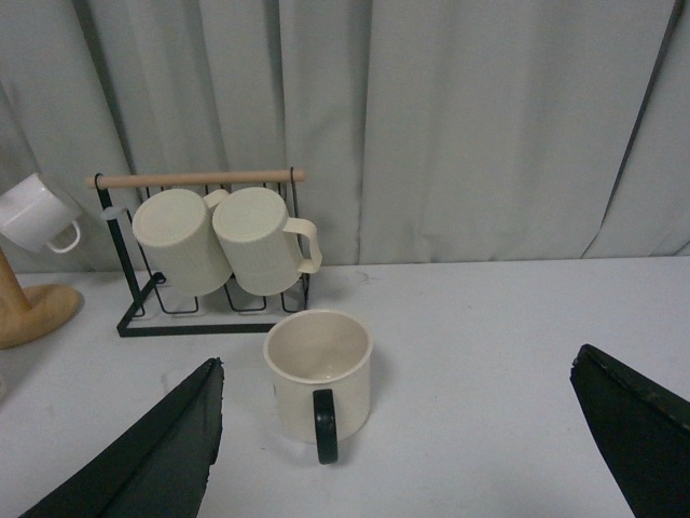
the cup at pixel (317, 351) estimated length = 0.132 meters
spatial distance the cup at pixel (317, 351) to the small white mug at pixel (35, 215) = 0.359 meters
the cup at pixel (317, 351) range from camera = 0.434 meters
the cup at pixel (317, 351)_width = 0.080 meters
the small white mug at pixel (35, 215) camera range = 0.484 meters
